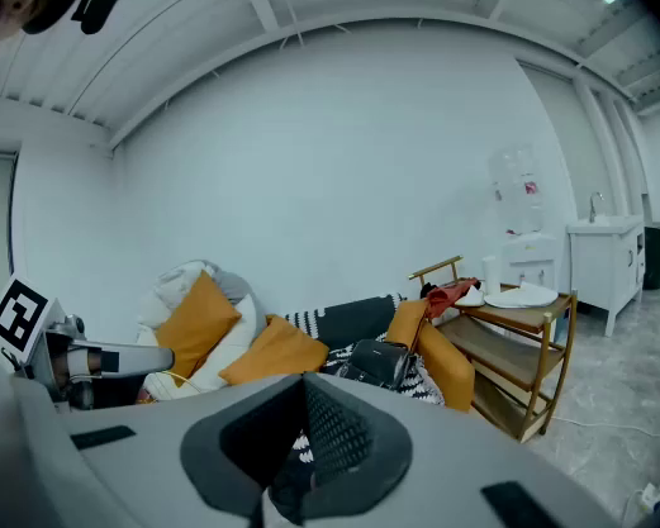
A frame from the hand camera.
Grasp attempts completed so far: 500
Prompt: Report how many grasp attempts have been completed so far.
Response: So far, 500 grasp attempts have been completed.

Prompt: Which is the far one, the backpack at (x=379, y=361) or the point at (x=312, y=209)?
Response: The point at (x=312, y=209).

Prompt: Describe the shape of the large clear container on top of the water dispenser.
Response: It is roughly cylindrical.

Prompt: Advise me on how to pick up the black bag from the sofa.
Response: Grip it by a strap or a fold of its material and lift it slowly so nothing spills out.

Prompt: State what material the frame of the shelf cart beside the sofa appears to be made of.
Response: The cart's frame appears to be made of wood.

